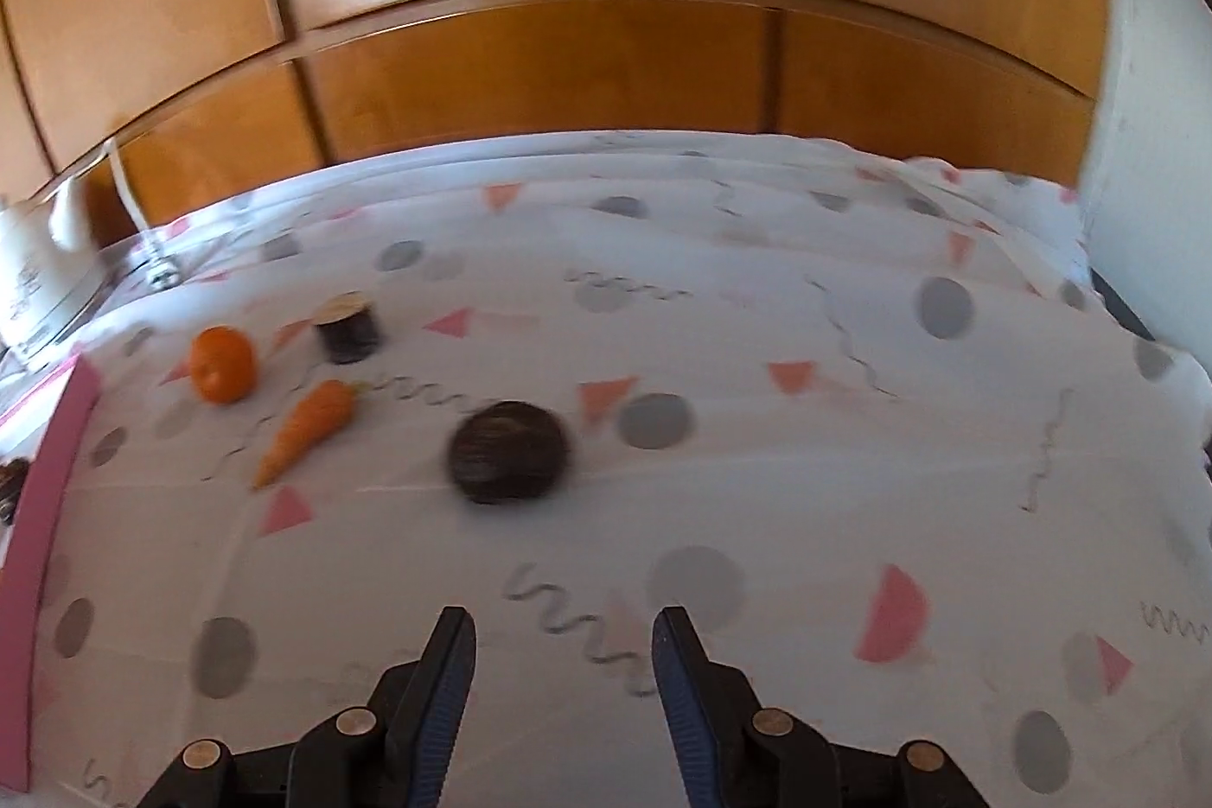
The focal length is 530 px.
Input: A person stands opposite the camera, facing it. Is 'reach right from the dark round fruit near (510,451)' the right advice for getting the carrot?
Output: yes
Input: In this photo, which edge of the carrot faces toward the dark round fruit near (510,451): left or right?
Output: right
